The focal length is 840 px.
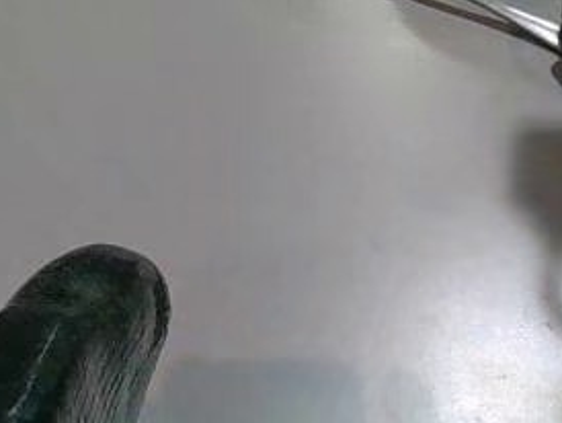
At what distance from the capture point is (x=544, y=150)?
0.309 metres

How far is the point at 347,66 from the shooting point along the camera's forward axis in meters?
0.356

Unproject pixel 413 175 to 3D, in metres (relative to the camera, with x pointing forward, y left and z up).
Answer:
(0.301, -0.048, 0.013)

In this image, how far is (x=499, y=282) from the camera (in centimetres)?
26.0

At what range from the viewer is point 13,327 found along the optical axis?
0.077 meters

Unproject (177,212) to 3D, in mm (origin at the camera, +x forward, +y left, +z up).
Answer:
(290, 36, -1)

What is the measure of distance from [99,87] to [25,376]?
0.296 meters

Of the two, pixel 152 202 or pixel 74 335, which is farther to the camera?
pixel 152 202

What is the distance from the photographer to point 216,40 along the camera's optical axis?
37.7 cm

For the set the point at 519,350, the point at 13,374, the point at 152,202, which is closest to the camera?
the point at 13,374

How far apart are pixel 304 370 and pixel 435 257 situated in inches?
2.46

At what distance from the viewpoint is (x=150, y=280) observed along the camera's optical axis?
0.101 meters

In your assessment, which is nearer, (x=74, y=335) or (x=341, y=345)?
(x=74, y=335)

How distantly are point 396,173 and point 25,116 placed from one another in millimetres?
152

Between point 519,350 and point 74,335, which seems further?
point 519,350

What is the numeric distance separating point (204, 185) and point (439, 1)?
167mm

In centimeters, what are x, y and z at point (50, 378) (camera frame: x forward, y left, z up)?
(7.0, 1.9, -1.4)

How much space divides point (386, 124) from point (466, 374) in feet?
0.402

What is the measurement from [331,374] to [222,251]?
0.201 feet

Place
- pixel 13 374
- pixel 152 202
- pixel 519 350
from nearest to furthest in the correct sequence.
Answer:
pixel 13 374 → pixel 519 350 → pixel 152 202

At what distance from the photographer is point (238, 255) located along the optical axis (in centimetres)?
27.2

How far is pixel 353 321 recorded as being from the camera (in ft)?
0.819

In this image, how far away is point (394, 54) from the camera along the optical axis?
0.362 m
